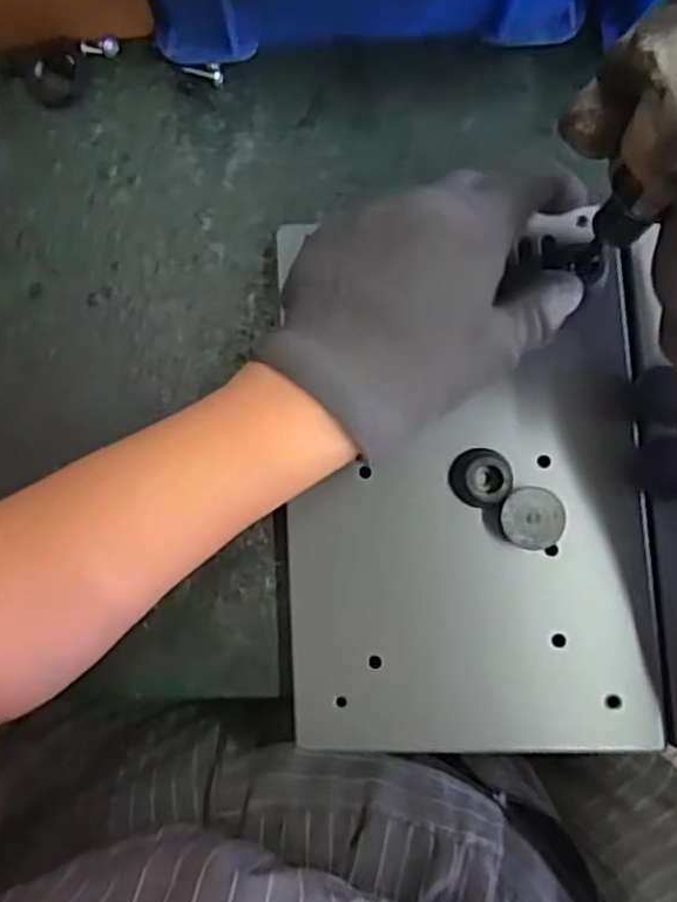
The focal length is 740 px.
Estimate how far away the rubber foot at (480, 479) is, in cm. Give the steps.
Edges: (448, 479), (513, 479)
Real span ≈ 2.7 cm
Apparent span = 513 − 448 = 65 px
Distance = focal length × real span ÷ apparent span = 740 × 2.7 ÷ 65 = 30.7 cm
